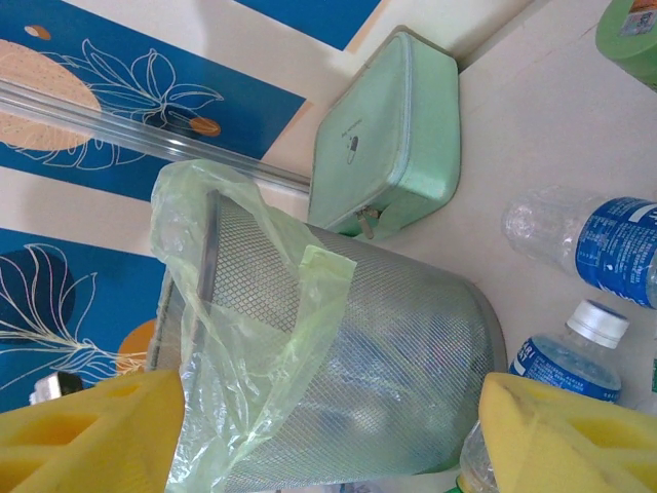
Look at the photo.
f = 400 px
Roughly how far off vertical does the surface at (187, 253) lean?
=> 48°
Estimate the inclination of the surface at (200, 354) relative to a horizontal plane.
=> 79°
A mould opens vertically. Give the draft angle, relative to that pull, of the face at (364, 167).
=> 86°
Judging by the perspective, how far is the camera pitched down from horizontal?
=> 24°
